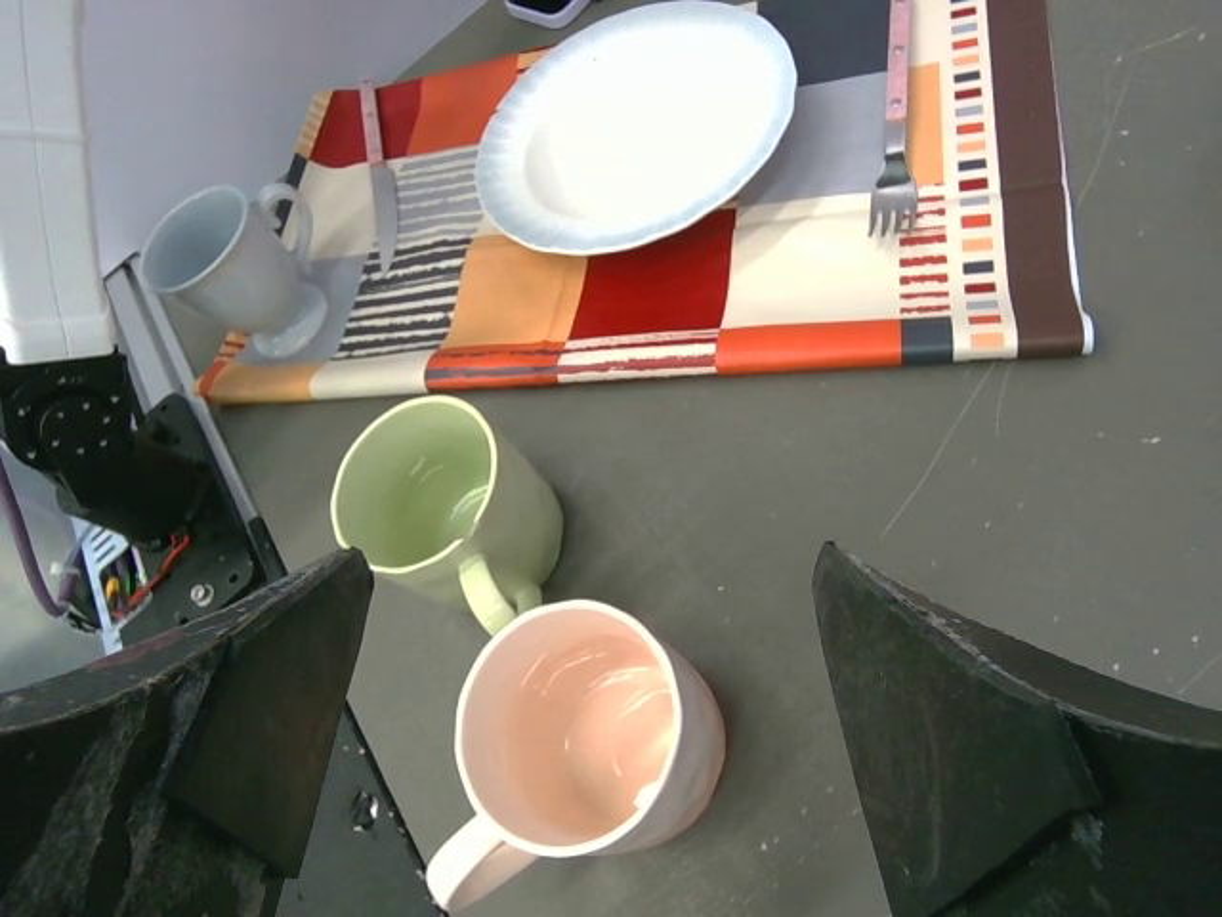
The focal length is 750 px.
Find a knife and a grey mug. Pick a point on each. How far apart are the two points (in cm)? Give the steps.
Knife: at (379, 182), depth ≈ 58.3 cm
Grey mug: at (220, 258), depth ≈ 45.3 cm
Gap in the image plane ≈ 11.1 cm
Depth gap = 58.3 - 45.3 = 13.0 cm
Straight-line distance = √(gap in the image plane² + depth gap²) = √(11.1² + 13.0²) = 17.1 cm
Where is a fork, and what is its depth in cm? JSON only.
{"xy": [894, 115], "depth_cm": 43.2}
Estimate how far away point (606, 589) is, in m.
0.379
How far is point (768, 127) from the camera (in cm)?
42.6
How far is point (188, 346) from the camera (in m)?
0.592
